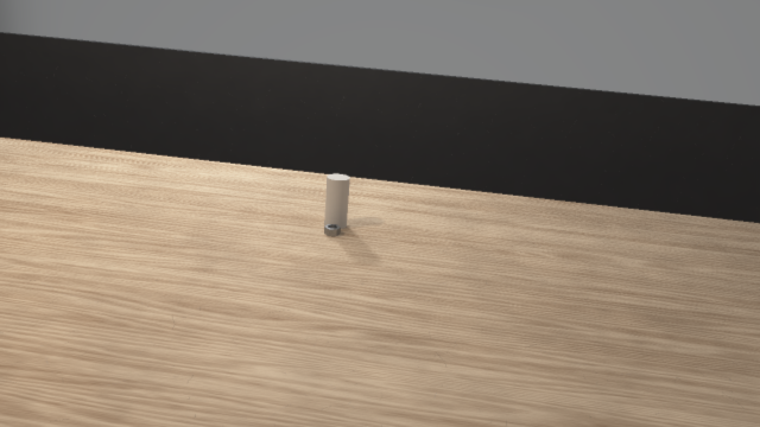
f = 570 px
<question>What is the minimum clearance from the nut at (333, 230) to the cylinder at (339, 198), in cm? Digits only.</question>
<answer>0.7</answer>
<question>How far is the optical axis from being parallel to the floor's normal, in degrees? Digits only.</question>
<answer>71</answer>
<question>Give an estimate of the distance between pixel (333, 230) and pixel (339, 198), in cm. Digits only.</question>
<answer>3.8</answer>
